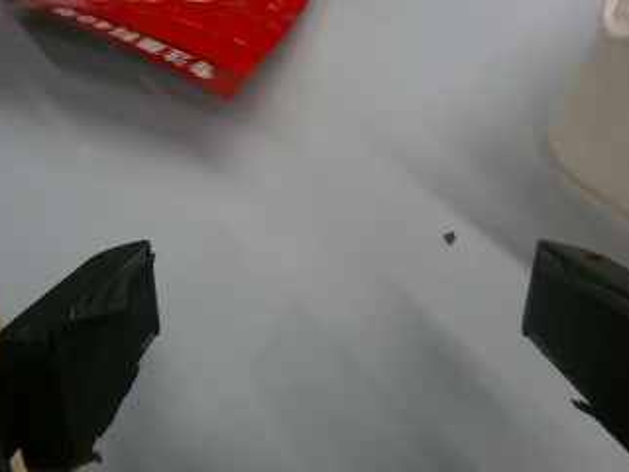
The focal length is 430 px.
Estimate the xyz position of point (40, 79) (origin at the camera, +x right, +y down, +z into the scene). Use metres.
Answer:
(-0.120, -0.068, 0.182)

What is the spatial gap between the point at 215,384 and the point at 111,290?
6.1 cm

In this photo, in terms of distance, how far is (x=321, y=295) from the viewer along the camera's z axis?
0.446 feet

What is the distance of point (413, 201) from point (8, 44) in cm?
19.6

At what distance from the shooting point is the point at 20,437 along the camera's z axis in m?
0.06

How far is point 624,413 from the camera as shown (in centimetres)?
6.9

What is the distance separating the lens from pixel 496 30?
0.642 feet

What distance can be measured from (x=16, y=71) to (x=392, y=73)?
0.540 feet

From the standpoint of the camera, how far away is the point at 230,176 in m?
0.16

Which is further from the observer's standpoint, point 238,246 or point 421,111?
point 421,111

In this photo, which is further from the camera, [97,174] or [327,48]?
[327,48]

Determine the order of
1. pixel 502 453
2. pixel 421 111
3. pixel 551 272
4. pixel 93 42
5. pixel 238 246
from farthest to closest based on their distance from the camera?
pixel 93 42, pixel 421 111, pixel 238 246, pixel 502 453, pixel 551 272

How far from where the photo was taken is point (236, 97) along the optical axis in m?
0.18

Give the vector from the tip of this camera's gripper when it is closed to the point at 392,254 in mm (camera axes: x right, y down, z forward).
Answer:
(20, 0, 30)

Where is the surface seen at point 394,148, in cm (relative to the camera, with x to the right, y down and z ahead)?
(3.0, -3.3, 16.3)

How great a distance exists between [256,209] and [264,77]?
0.216 feet

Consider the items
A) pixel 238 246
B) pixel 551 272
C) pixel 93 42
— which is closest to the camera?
pixel 551 272

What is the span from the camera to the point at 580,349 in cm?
7.8

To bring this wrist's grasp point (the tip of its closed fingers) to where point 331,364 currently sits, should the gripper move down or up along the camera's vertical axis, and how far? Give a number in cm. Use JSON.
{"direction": "down", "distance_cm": 3.1}

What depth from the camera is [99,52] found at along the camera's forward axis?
190mm

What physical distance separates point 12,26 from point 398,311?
0.718 ft

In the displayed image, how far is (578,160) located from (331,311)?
3.78 inches

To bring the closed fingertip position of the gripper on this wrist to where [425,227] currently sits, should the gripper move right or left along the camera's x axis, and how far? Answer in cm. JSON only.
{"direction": "right", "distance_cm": 3.2}

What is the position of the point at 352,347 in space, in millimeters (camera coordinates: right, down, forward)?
(11, 33, 128)

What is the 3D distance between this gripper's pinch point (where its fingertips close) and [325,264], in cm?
2.9

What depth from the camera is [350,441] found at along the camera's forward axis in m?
0.12

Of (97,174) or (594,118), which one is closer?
(594,118)
